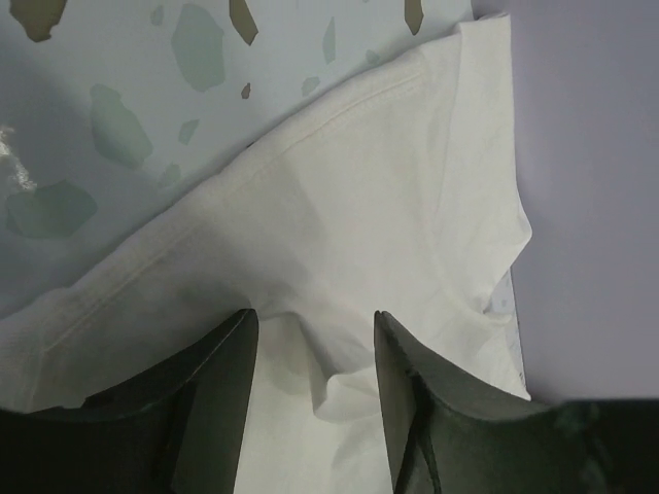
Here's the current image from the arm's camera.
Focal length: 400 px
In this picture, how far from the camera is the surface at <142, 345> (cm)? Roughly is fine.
12
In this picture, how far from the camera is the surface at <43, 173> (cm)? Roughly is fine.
10
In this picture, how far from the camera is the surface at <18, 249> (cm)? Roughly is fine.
10
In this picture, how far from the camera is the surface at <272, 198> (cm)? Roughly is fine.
15
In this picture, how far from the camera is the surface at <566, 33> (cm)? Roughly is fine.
21
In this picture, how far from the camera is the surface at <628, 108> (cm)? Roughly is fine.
22
